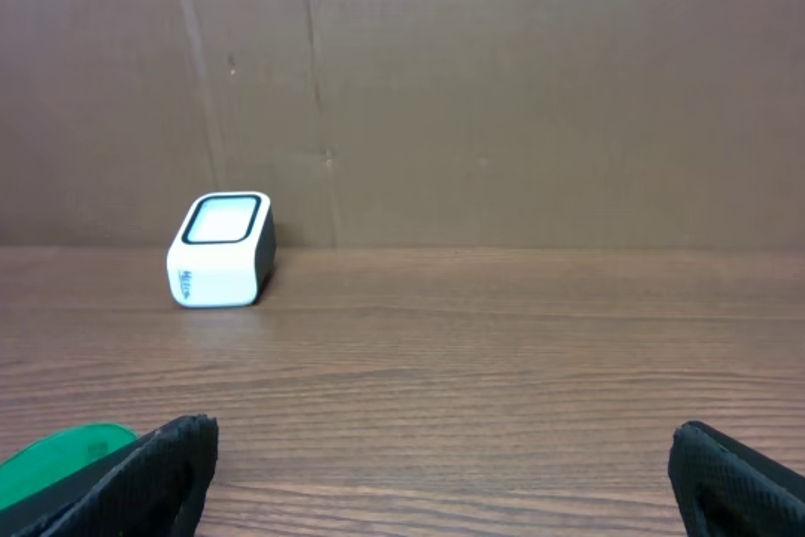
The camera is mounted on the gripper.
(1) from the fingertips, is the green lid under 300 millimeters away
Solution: yep
